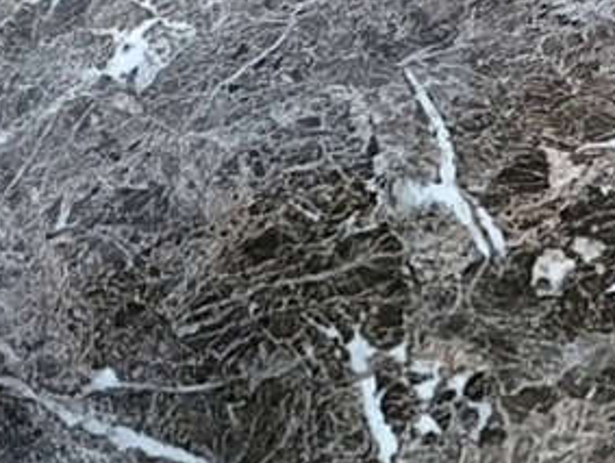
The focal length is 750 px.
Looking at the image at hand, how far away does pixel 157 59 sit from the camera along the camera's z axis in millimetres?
255

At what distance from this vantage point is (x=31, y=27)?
10.30 inches

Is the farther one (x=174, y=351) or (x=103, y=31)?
(x=103, y=31)

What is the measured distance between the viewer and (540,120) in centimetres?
24.4

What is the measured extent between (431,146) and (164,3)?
110 mm

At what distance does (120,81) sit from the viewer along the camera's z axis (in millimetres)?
253

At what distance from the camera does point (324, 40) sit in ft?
0.837

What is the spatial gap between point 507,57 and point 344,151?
0.224 feet

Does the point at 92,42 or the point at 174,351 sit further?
the point at 92,42

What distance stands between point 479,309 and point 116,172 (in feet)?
0.411

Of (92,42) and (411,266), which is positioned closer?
(411,266)

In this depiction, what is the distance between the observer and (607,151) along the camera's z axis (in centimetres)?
24.1

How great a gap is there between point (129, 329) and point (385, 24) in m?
0.134

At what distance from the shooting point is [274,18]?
0.848ft

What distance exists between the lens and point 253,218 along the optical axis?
236mm

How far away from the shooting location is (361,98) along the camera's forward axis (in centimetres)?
24.8

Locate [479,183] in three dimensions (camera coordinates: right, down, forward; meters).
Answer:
(0.055, -0.016, 0.238)

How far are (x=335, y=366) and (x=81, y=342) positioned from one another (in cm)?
8.0

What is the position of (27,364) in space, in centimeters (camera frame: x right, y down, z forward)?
(-9.0, 3.9, 22.4)

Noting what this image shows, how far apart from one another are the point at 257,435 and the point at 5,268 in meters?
0.100

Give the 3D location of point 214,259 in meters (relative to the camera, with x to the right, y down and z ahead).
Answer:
(-0.029, 0.009, 0.232)
